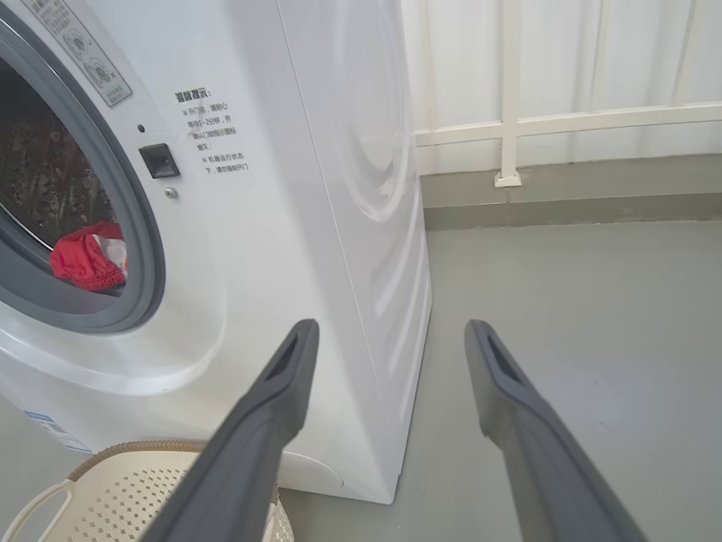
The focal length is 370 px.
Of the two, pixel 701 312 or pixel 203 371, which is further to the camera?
pixel 701 312

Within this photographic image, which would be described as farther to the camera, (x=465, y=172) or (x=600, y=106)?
(x=465, y=172)

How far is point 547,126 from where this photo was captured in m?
0.856

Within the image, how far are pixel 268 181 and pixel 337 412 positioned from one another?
21.7 cm

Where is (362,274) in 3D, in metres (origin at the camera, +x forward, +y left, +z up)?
(0.336, -0.003, -0.005)

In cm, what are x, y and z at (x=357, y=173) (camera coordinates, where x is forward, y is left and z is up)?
(32.2, 0.2, 8.4)

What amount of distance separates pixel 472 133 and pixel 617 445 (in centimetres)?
71.9

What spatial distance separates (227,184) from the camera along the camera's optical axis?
22.1cm

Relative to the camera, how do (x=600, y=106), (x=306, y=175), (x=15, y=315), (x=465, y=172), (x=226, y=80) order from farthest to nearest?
(x=465, y=172)
(x=600, y=106)
(x=15, y=315)
(x=306, y=175)
(x=226, y=80)

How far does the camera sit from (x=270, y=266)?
0.250 metres

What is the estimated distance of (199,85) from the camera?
0.626 ft

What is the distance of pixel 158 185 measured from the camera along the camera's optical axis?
10.23 inches

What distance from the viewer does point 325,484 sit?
434mm

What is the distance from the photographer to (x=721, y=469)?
40.0 cm

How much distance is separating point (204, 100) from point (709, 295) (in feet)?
2.808

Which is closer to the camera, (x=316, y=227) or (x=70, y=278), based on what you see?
(x=316, y=227)

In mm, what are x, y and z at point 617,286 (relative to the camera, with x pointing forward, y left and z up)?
(700, -513, -32)

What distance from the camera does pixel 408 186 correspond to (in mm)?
521

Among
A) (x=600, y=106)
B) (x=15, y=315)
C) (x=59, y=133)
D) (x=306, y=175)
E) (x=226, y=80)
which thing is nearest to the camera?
(x=226, y=80)

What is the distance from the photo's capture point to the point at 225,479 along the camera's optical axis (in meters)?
0.061

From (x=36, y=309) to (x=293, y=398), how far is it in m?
0.463

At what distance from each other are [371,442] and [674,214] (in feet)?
3.004

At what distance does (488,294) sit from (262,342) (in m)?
0.568
